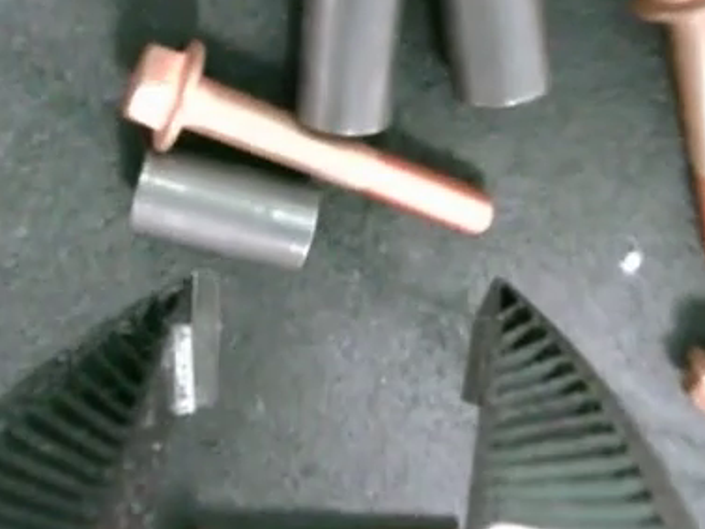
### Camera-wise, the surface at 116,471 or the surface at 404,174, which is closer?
surface at 116,471

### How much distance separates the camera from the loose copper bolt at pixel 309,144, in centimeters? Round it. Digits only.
15

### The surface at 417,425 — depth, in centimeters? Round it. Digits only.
19

